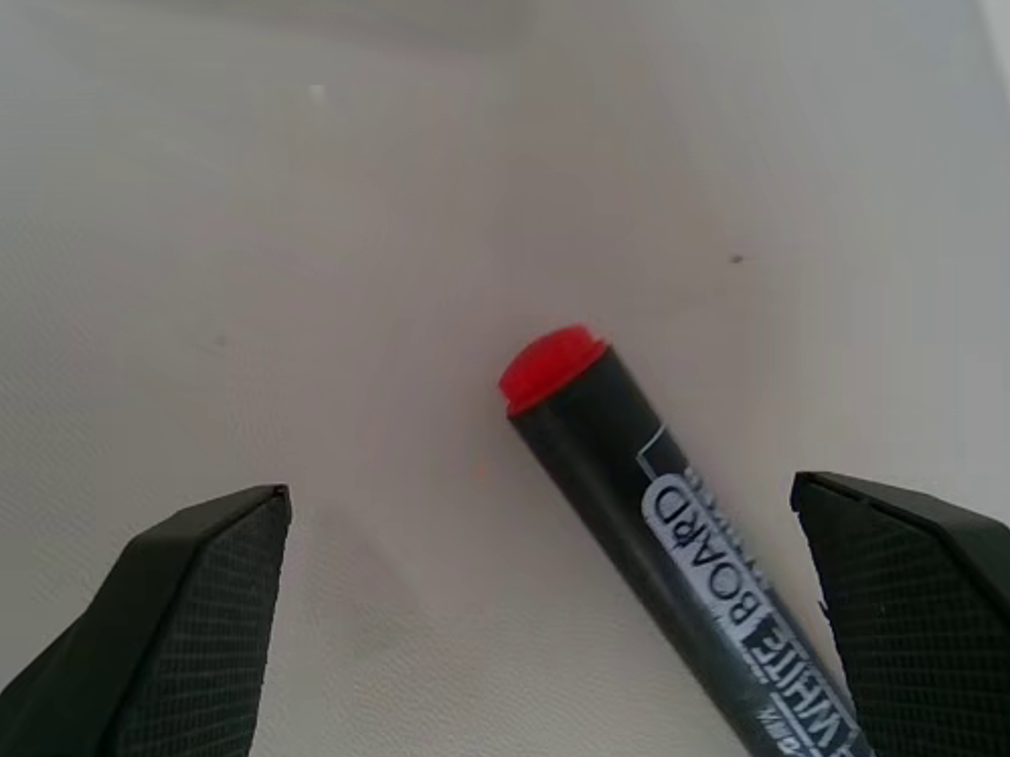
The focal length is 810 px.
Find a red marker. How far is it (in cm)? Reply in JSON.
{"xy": [705, 563], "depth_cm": 11.8}
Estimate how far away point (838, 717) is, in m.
0.120
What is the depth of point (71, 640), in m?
0.064
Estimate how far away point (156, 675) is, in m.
0.063
